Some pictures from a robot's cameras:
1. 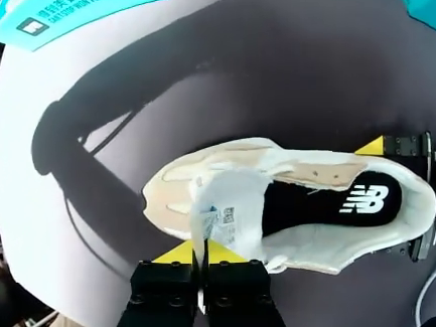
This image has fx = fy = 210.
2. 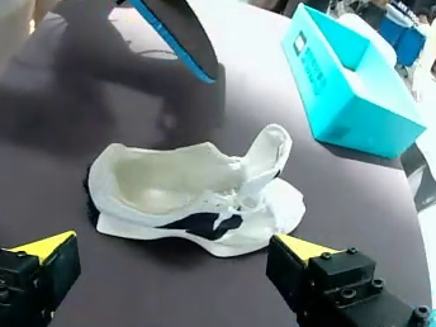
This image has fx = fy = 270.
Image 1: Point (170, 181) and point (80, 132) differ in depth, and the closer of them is point (170, 181).
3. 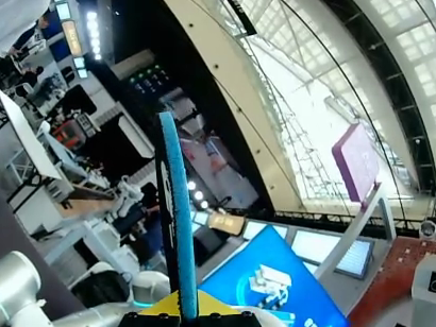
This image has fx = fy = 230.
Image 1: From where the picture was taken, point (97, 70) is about 26.5 cm away.
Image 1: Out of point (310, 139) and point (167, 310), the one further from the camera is point (310, 139).
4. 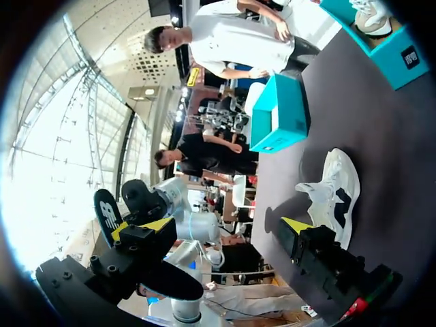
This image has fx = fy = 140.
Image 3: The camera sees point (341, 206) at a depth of 464.2 cm.
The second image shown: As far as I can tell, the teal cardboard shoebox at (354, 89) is 43.3 cm from the camera.
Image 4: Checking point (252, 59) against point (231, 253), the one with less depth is point (252, 59).
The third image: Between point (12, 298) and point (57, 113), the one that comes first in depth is point (12, 298).
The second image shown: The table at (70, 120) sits 37.0 cm from the camera.
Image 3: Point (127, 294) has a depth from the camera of 129.2 cm.
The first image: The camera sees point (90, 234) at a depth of 28.3 cm.
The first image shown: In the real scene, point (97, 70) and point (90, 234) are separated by 26.0 cm, point to point.
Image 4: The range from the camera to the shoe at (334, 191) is 26.4 cm.
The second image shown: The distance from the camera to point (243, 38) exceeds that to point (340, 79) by 20.3 cm.
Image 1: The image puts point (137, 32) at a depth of 25.2 cm.
